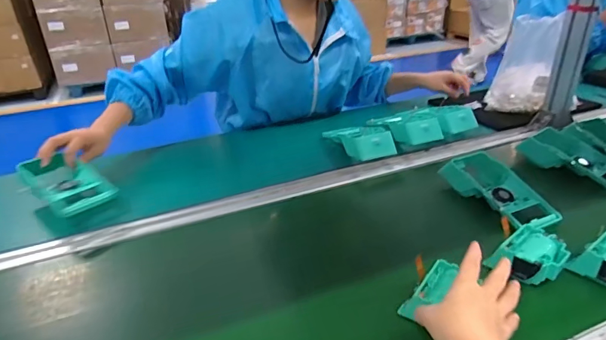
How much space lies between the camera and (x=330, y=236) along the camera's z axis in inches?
34.42

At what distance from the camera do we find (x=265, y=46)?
90.7cm

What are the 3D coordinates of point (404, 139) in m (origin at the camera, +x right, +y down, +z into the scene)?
(0.208, -0.062, 0.842)

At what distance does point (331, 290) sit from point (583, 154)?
0.558 m

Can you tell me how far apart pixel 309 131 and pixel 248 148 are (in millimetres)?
163

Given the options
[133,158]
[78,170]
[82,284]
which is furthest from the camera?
[82,284]

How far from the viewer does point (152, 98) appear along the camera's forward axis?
34.50 inches

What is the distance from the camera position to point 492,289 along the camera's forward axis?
0.401 m

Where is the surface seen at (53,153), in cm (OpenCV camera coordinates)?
(-42.7, -2.9, 70.2)

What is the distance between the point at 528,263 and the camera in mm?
492

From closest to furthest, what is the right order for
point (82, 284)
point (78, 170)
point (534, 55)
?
point (78, 170) < point (534, 55) < point (82, 284)

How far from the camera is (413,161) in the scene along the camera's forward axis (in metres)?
0.826

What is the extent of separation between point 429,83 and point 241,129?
50.0 cm

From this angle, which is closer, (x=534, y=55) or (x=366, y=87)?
(x=534, y=55)

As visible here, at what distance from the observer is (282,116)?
3.240ft

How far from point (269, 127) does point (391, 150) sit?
1.178 ft

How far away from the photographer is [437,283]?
1.539ft

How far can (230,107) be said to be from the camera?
102.1 centimetres

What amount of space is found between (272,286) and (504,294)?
0.576 metres

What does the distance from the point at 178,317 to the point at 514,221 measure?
79.9cm

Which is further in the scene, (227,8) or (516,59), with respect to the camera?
(516,59)

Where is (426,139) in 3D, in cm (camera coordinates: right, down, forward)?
(24.7, -6.2, 82.3)
